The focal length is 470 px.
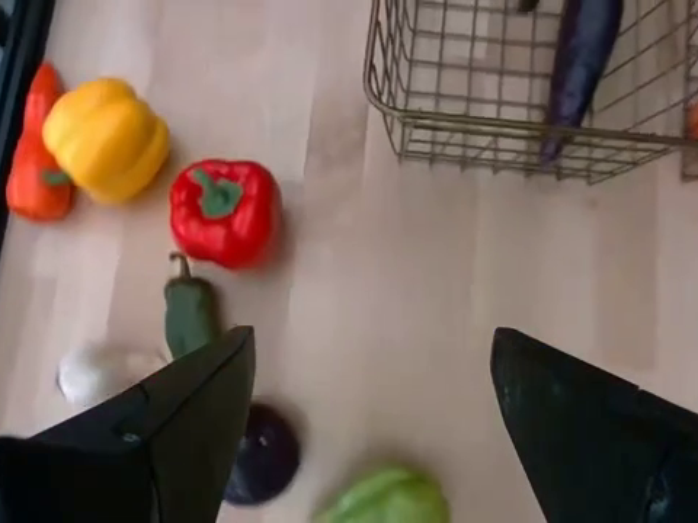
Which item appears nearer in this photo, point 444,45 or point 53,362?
point 53,362

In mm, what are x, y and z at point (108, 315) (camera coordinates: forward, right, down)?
(358, -187, 42)

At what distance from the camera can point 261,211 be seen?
0.30 m

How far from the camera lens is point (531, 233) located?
367 millimetres

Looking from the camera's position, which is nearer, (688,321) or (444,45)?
(688,321)

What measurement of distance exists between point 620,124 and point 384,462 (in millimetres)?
322

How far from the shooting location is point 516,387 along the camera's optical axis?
3.69 inches

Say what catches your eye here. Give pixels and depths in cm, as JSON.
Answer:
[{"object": "white garlic", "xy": [98, 371], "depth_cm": 31.4}, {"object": "green chili", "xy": [188, 308], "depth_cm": 32.9}]

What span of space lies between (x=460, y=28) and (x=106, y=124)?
290mm

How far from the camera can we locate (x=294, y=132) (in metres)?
0.38

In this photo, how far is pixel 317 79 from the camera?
391 mm

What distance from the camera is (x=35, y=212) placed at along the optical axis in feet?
1.14

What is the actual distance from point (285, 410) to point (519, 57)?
34.0cm

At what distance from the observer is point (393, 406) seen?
13.62 inches

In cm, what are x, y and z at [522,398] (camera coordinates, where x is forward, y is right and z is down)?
(9.2, 3.4, 2.7)

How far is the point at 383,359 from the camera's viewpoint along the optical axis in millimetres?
352

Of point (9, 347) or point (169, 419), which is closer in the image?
point (169, 419)

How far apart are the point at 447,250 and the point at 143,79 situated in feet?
0.95
